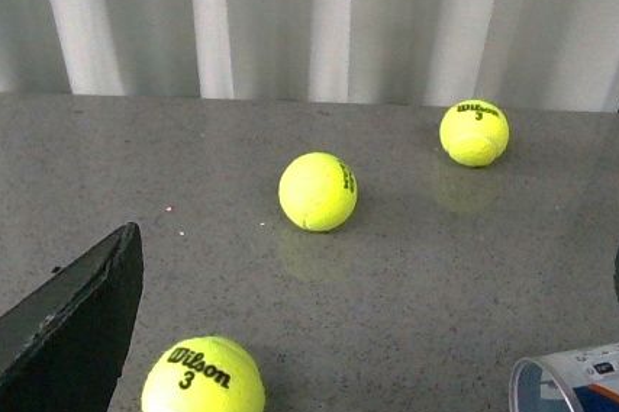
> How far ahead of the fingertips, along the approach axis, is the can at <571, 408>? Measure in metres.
approximately 0.095 m
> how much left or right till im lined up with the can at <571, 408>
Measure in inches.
right by 4.4 in
